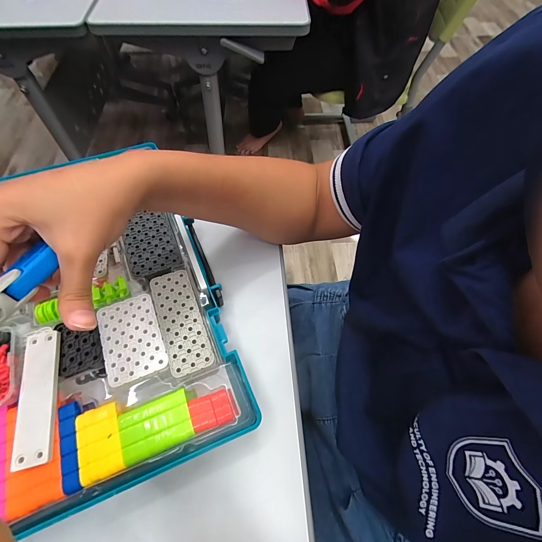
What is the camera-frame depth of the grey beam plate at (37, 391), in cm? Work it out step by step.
Opposite edges: (46, 327), (28, 469)
Physical span parallel to the image plane ~ 11.5 cm
Apparent span = sqrt((46 - 28)**2 + (469 - 327)**2) = 143 px
Focal length ~ 290 px
Depth = focal length * physical span / apparent span = 290 * 11.5 / 143 = 23.3 cm
